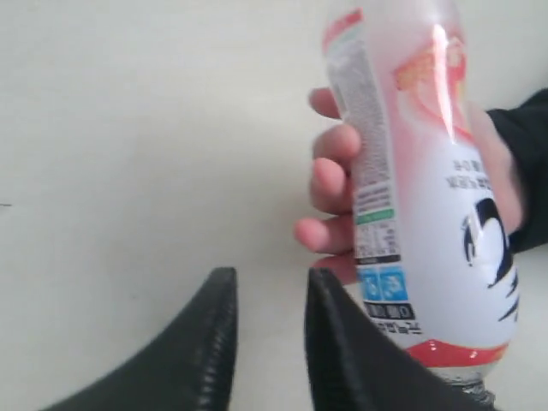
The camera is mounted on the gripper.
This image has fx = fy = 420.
### Estimate how far from the lens the spot at pixel 294,139 is. Report lengths in centimetres. Format: JSON
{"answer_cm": 32.3}

### Which is the more faraway one, the spot at pixel 545,126 or the spot at pixel 449,133? Format: JSON
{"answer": "spot at pixel 545,126"}

### Report the depth value at the spot at pixel 39,243. Report lengths in centimetres. Format: JSON
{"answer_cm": 27.7}

### Which is at less depth: the spot at pixel 24,369 or the spot at pixel 450,194? Format: JSON
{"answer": "spot at pixel 450,194"}

### Estimate the distance that separates the spot at pixel 450,194 and the spot at pixel 449,133. Report lengths in centimetres. Format: JSON
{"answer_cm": 2.1}

